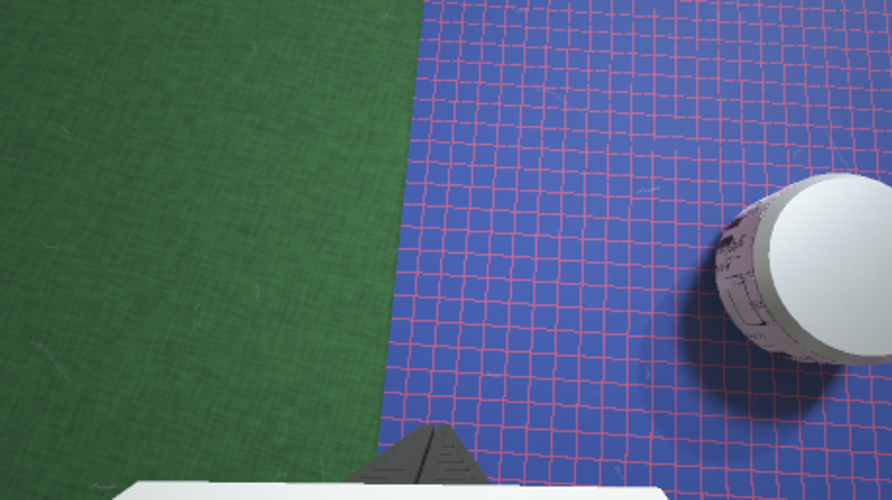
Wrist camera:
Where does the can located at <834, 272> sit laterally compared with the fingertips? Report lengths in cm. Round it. 16 cm to the right.
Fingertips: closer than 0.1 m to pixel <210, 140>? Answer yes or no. No.
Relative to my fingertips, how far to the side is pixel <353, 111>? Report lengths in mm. 57 mm to the left.
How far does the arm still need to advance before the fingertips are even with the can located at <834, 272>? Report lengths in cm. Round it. 5 cm.
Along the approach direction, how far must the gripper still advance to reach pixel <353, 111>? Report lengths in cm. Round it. 11 cm.
